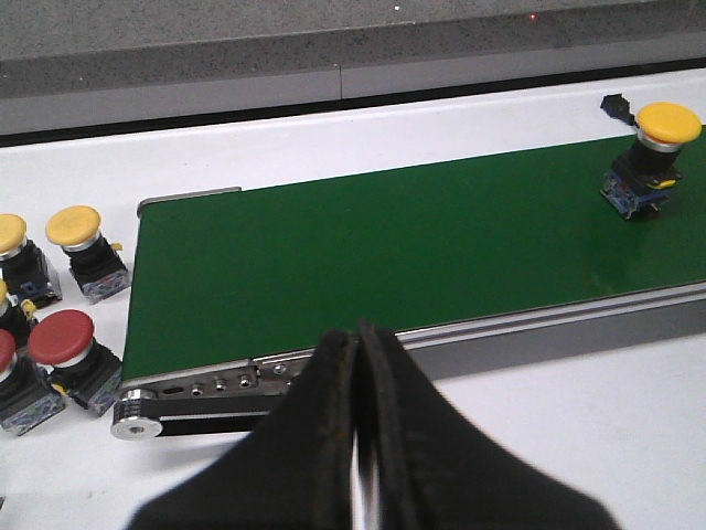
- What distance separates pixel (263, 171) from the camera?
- Roughly 544 mm.
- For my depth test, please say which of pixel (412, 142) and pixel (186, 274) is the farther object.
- Pixel (412, 142).
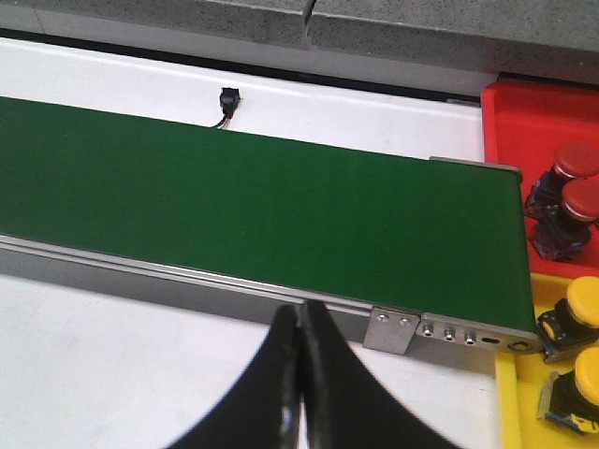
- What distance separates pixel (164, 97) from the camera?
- Roughly 555 mm.
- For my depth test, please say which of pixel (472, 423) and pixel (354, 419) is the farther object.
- Pixel (472, 423).
